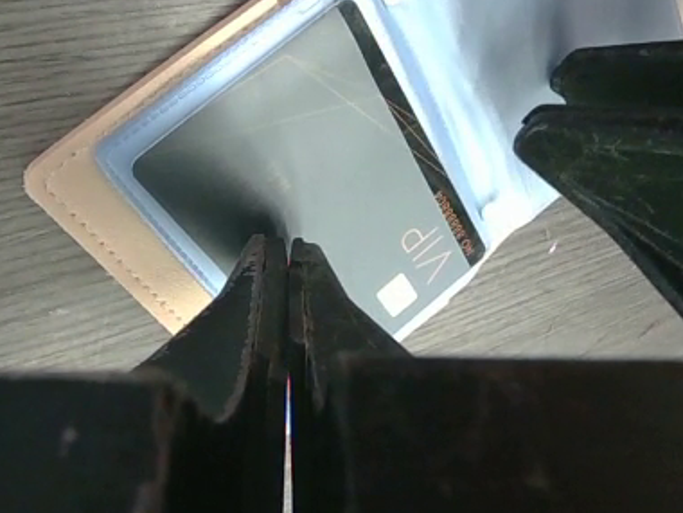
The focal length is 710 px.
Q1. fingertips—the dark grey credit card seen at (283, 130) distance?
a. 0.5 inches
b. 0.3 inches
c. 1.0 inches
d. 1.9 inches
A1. c

